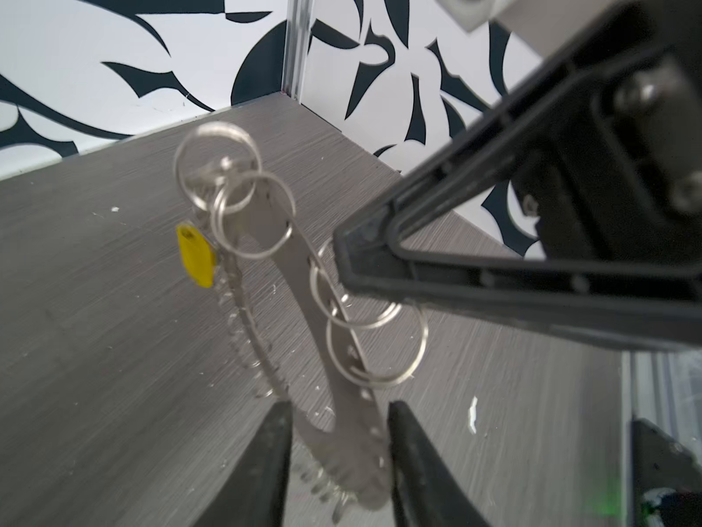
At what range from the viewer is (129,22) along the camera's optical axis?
0.359 m

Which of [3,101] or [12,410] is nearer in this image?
[12,410]

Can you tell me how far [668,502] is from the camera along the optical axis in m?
0.296

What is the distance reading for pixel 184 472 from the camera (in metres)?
0.225

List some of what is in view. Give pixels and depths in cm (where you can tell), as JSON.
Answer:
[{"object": "small yellow oblong plastic tag", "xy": [197, 256]}, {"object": "dark wood-grain worktop", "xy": [41, 320], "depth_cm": 25.1}]

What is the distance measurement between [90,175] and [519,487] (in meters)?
0.576

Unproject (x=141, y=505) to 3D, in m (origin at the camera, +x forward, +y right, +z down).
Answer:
(0.208, -0.150, 0.161)

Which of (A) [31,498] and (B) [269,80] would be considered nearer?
(A) [31,498]

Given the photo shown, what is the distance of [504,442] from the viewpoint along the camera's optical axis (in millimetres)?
312

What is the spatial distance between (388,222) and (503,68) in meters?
0.494

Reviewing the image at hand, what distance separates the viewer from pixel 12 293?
25.6 centimetres

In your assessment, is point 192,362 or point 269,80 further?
point 269,80

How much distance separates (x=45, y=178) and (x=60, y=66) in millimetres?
128

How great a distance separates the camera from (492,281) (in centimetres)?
6.3

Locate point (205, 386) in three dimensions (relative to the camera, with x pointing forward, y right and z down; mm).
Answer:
(261, -131, 103)

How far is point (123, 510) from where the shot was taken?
8.04 inches

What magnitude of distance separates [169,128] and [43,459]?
411mm

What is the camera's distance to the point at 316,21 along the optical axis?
0.550 meters
